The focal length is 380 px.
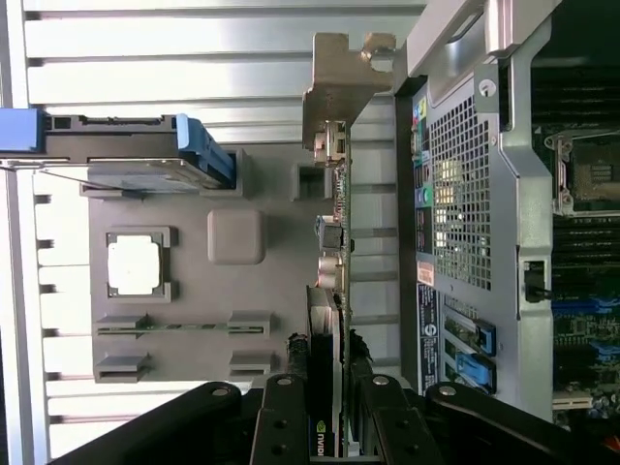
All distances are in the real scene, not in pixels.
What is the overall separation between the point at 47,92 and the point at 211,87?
0.476 ft

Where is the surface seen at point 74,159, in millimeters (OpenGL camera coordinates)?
(-114, 38, -183)

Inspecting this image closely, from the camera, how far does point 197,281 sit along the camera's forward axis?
0.333m

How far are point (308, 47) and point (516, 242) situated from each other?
0.253 m

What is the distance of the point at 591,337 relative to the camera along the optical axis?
0.333 meters

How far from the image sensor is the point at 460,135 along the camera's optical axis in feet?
0.767

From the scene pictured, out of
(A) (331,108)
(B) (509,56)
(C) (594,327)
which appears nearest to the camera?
(A) (331,108)

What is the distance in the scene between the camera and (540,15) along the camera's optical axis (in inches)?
6.94

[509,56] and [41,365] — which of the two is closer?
[509,56]

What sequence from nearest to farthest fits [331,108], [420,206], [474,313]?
[331,108], [474,313], [420,206]

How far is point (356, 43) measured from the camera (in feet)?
1.104

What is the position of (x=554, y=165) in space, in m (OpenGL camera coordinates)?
(0.212, 0.062, -0.326)

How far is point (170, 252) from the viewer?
330mm

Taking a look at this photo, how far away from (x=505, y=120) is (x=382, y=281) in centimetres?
18.5

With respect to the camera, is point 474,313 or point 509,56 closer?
point 509,56

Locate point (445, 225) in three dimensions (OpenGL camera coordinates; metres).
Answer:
(0.094, 0.008, -0.264)

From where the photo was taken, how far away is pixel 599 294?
0.331m

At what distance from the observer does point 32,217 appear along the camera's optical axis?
1.100ft

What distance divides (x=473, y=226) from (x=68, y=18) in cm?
37.7

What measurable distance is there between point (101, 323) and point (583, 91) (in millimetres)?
451

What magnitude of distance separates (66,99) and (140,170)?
19.7 centimetres

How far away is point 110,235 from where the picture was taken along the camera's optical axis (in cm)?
31.9
